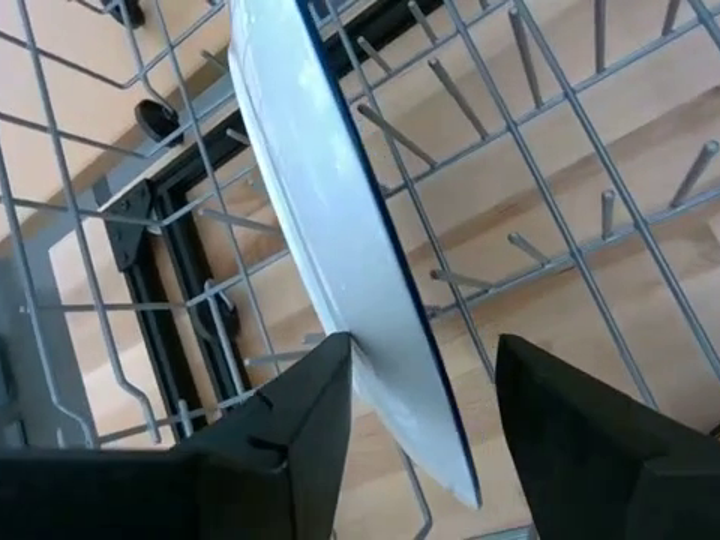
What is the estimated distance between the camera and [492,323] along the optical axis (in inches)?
11.80

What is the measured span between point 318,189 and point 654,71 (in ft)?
0.850

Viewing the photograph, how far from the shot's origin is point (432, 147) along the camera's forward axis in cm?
31.8

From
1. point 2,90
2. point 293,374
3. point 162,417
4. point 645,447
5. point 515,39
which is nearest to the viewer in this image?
point 645,447

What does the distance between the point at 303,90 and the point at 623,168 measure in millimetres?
242

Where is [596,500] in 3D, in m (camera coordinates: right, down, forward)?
(0.031, 0.031, 0.063)

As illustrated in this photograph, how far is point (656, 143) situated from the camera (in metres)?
0.264

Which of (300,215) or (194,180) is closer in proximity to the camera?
(300,215)

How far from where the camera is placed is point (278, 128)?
3.93 inches

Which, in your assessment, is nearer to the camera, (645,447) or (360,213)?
(645,447)

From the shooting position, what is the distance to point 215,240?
1.283 feet

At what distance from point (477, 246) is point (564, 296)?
59 mm

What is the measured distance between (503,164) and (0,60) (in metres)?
0.573

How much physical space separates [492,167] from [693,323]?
14.1 centimetres

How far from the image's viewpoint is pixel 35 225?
0.525m

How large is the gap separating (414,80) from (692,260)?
19.8 centimetres

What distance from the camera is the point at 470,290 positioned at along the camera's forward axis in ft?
1.004

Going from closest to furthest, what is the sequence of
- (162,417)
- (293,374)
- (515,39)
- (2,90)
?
1. (293,374)
2. (515,39)
3. (162,417)
4. (2,90)

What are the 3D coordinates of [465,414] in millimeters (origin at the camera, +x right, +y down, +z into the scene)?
(67, 91, 304)

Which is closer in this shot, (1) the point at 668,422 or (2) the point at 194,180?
(1) the point at 668,422

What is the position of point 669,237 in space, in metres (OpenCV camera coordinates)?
(0.169, -0.018, 0.261)

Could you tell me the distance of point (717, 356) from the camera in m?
0.249

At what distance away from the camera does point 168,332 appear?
0.398m
